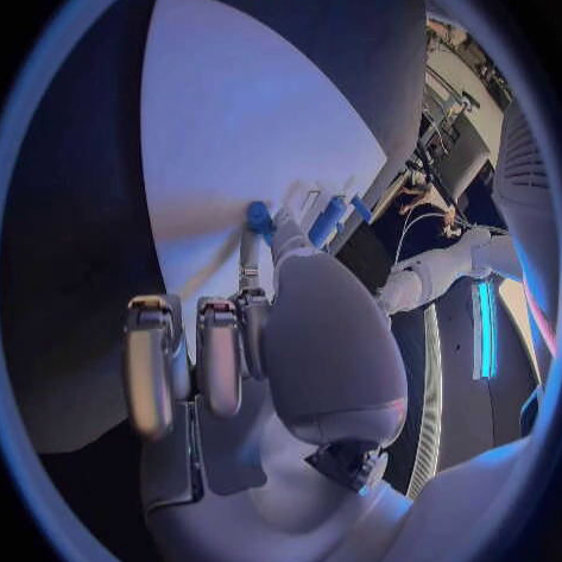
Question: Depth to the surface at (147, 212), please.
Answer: I'd say 2.2 inches.

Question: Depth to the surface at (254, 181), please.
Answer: I'd say 3.7 inches.

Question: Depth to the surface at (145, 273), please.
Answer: I'd say 3.0 inches.

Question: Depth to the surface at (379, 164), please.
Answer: I'd say 9.8 inches.

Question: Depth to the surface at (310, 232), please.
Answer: I'd say 7.1 inches.

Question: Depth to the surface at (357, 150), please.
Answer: I'd say 6.0 inches.

